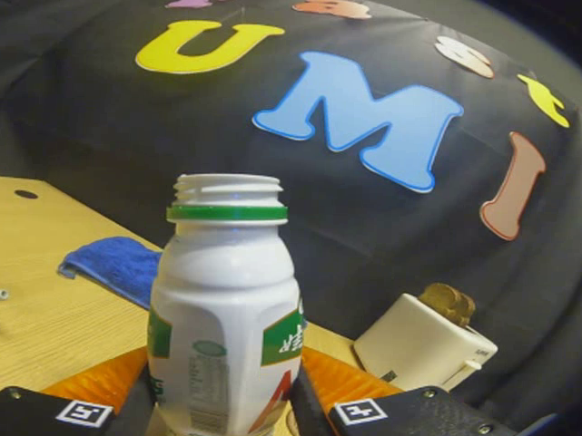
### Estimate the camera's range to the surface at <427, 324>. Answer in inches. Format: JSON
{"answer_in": 12.9}

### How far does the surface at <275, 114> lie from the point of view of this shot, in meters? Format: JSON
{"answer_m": 0.469}

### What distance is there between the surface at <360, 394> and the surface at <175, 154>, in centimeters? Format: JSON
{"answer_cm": 49.8}

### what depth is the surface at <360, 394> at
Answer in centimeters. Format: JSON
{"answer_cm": 8.2}

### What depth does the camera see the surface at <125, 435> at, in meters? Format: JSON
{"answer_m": 0.048}

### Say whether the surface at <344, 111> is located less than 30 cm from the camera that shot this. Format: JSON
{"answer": false}

